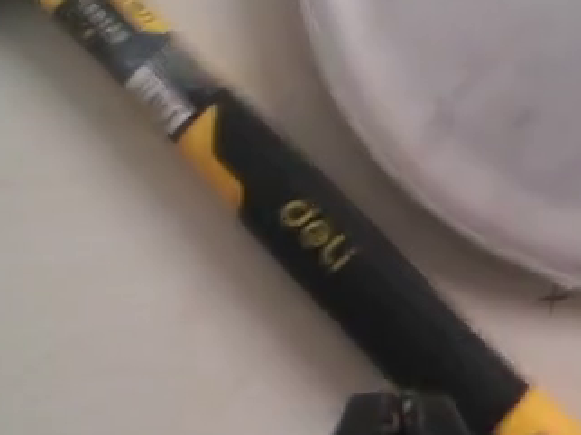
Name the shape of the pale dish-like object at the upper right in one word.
round
Which one is farther, camera-wise: point (414,361) or point (64,38)?
The farther one is point (64,38).
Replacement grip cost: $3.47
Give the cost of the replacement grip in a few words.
$3.47
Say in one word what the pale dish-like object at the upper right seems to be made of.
plastic
distance point (213,222) and point (125,318)
Around 0.043 meters, point to point.
If I'm looking through this camera, how far away is point (213,222)?
Roughly 0.304 meters from the viewpoint.
If I drew a straight line from point (531,268) to the handle seen at (275,201), how long would it be?
About 0.083 meters, straight-line.
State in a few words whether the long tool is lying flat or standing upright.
lying flat
